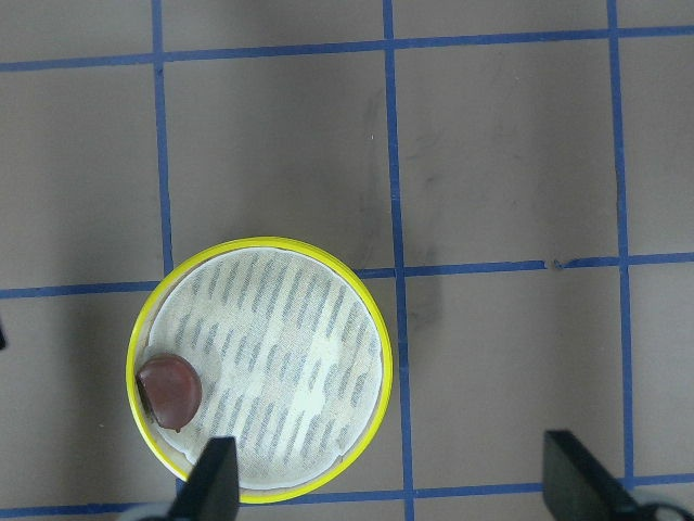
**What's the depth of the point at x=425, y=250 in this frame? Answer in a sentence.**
It's roughly 53.0 cm from the lens.

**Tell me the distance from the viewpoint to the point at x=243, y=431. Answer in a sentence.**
The point at x=243, y=431 sits about 44.9 cm away.

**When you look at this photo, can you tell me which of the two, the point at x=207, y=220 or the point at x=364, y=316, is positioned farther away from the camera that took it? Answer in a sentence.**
The point at x=207, y=220 is further.

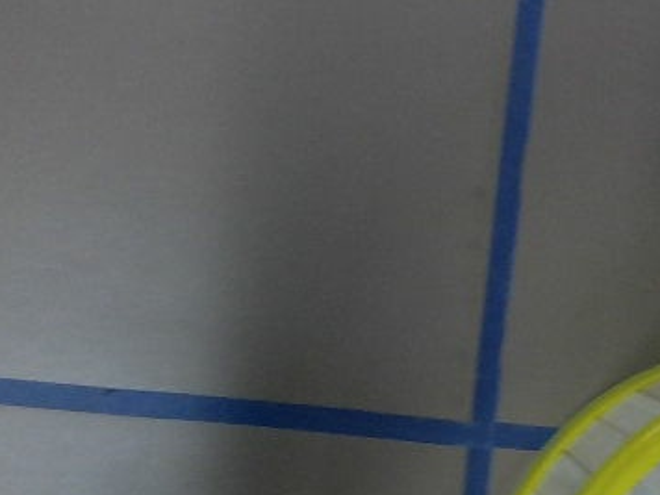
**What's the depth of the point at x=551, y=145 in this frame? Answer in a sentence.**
It's roughly 34.8 cm from the lens.

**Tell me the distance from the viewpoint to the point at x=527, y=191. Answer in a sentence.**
The point at x=527, y=191 sits about 34.9 cm away.

